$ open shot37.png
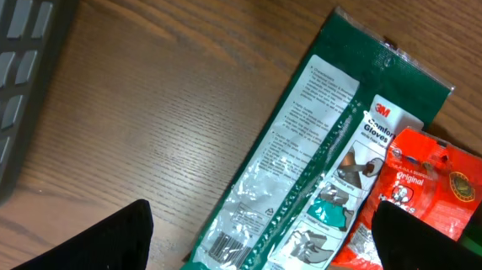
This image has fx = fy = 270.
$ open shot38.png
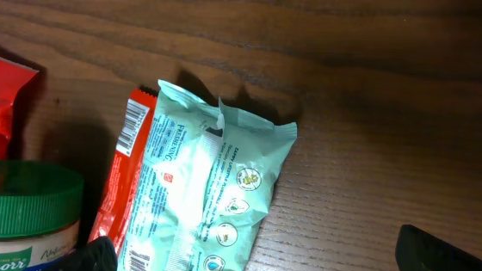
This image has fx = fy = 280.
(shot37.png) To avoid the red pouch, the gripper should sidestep left.
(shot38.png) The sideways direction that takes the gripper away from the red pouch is right.
